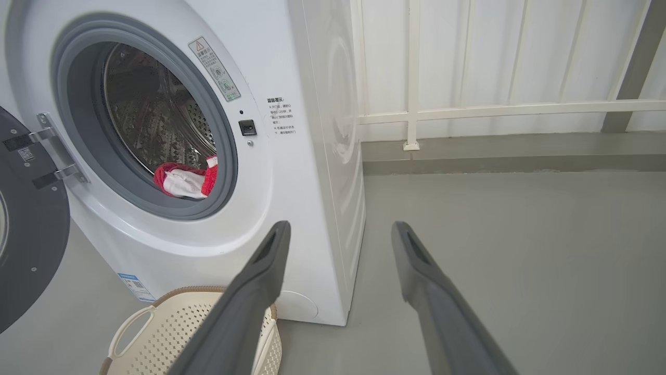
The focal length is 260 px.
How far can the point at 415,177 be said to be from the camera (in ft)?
3.703

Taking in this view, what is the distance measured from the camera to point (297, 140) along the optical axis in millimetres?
326

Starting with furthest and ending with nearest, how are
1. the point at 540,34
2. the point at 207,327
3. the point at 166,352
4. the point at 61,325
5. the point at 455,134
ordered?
1. the point at 455,134
2. the point at 540,34
3. the point at 61,325
4. the point at 166,352
5. the point at 207,327

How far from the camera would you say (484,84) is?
1053mm

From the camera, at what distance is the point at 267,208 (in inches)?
15.79

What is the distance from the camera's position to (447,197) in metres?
0.955

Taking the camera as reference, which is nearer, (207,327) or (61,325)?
(207,327)

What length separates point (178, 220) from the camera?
1.605 feet

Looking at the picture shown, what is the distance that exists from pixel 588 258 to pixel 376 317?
557mm

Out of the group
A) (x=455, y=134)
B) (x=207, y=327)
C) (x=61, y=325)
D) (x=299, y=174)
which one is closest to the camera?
(x=207, y=327)

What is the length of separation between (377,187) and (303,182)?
2.563 ft

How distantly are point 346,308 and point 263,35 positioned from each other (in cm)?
49.9

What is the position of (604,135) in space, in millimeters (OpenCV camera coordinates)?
(1148, -314, 1026)

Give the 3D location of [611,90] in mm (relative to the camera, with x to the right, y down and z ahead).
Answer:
(1125, -479, 965)

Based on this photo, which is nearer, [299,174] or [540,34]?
[299,174]

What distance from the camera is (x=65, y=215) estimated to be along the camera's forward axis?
17.97 inches

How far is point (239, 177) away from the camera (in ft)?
1.320

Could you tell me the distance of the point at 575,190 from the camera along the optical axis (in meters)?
0.859

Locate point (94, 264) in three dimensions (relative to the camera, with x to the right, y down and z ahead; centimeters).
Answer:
(-88.4, 20.4, 91.4)

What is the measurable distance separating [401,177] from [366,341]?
77.2cm

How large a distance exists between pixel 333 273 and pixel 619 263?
0.710m

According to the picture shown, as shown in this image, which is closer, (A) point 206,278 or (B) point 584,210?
(A) point 206,278

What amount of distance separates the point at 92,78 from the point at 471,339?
0.618 meters
